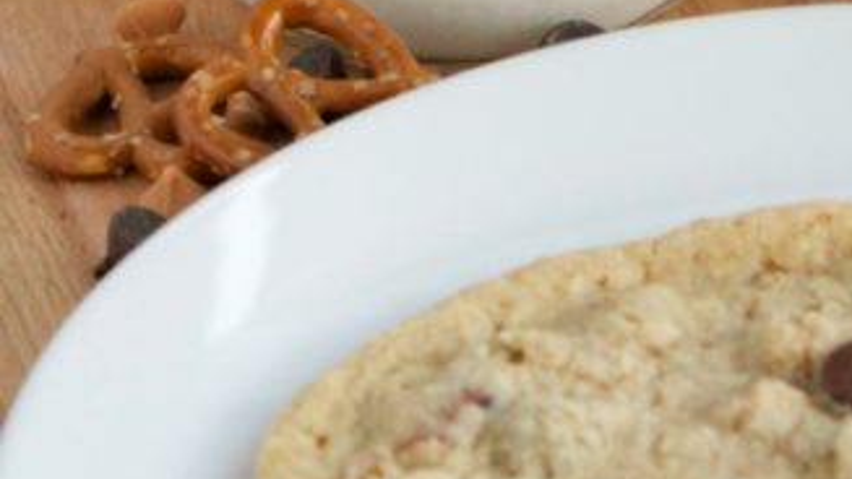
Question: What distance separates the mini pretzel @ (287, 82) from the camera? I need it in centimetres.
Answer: 67.4 centimetres

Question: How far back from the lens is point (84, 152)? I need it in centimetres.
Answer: 67.8 centimetres

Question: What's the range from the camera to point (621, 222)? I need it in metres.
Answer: 0.644 metres

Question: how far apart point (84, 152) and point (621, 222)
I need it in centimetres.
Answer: 8.1 centimetres

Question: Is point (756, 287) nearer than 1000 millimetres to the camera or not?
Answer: yes

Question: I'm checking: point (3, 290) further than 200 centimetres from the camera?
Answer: no

